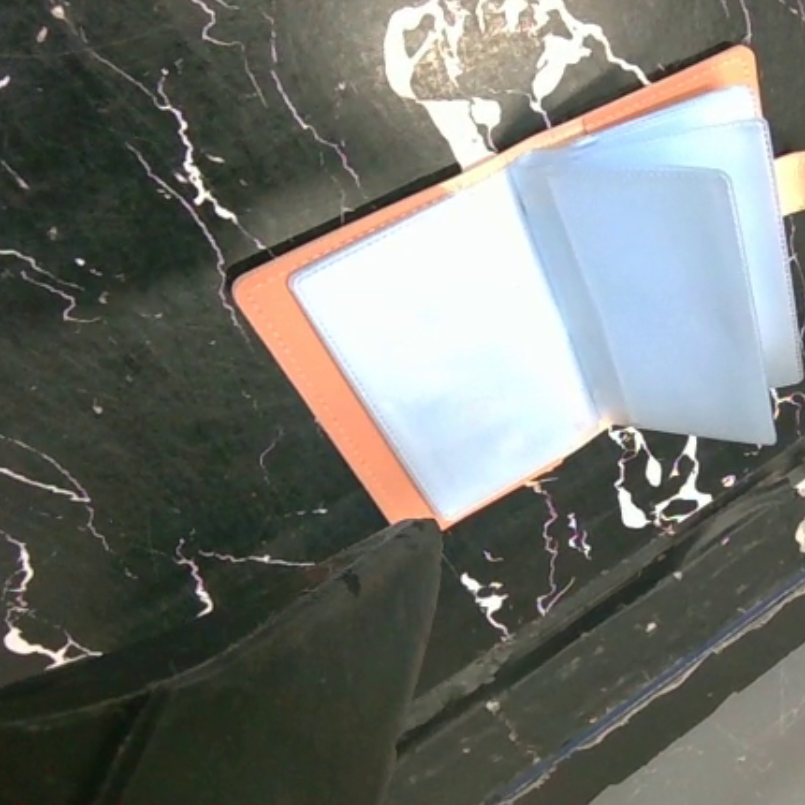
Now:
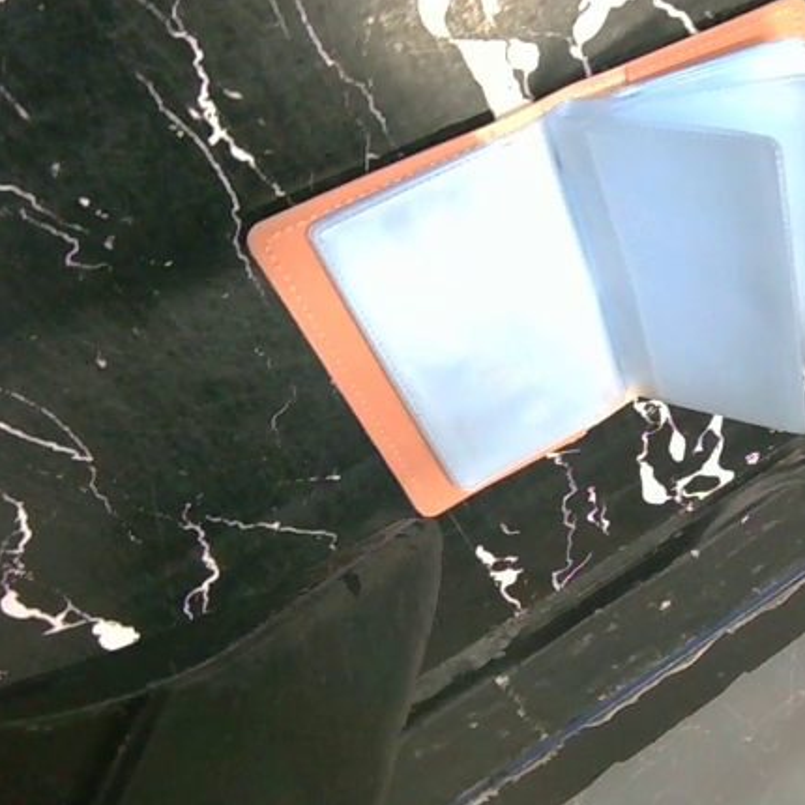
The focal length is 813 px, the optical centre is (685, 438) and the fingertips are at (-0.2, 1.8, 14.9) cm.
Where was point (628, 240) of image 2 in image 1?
[592, 278]
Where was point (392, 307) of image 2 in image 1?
[370, 349]
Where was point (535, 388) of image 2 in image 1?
[510, 420]
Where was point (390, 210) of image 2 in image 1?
[365, 258]
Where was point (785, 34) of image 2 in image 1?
[732, 82]
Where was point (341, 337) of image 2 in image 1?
[323, 378]
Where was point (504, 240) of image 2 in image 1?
[474, 282]
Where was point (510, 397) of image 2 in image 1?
[486, 430]
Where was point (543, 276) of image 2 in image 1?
[513, 314]
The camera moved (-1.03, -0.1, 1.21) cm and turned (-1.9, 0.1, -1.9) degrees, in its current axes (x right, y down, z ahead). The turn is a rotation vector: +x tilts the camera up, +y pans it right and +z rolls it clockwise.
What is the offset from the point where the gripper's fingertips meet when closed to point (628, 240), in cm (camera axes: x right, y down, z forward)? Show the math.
In image 1: (592, 278)
Lens distortion: small
Corrected for the turn = (592, 278) rotated by (1.9, -0.1, 1.9) degrees = (596, 247)
Parallax in x = 596 - 628 = -32 px
Pixels from centre = 596 - 685 = -89 px
Depth = (focal length × move right - pixels from centre × move ahead) / parallax = (813 × (-1.03) - (-89) × 1.21) / (-32) = (-837.39 - (-107.69)) / (-32) = -729.7 / (-32) = 22.8 cm
Right of the camera = (x - centre x) × depth / focal length = (628 - 685) × 22.8 / 813 = -1.6 cm
Down from the camera = (y - centre y) × depth / focal length = (240 - 438) × 22.8 / 813 = -5.6 cm
Offset = (right, down, depth) - fingertips = (-1.6, -5.6, 22.8) - (-0.2, 1.8, 14.9) = (-1.4, -7.4, 7.9) cm
Is that point where the fingertips would close? no
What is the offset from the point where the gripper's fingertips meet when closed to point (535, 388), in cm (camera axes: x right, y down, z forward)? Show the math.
In image 1: (510, 420)
Lens distortion: small
Corrected for the turn = (510, 420) rotated by (1.9, -0.1, 1.9) degrees = (509, 387)
Parallax in x = 509 - 535 = -26 px
Pixels from centre = 509 - 685 = -176 px
Depth = (focal length × move right - pixels from centre × move ahead) / parallax = (813 × (-1.03) - (-176) × 1.21) / (-26) = (-837.39 - (-212.96)) / (-26) = -624.43 / (-26) = 24.0 cm
Right of the camera = (x - centre x) × depth / focal length = (535 - 685) × 24.0 / 813 = -4.4 cm
Down from the camera = (y - centre y) × depth / focal length = (388 - 438) × 24.0 / 813 = -1.5 cm
Offset = (right, down, depth) - fingertips = (-4.4, -1.5, 24.0) - (-0.2, 1.8, 14.9) = (-4.2, -3.3, 9.1) cm
Is that point where the fingertips would close? no
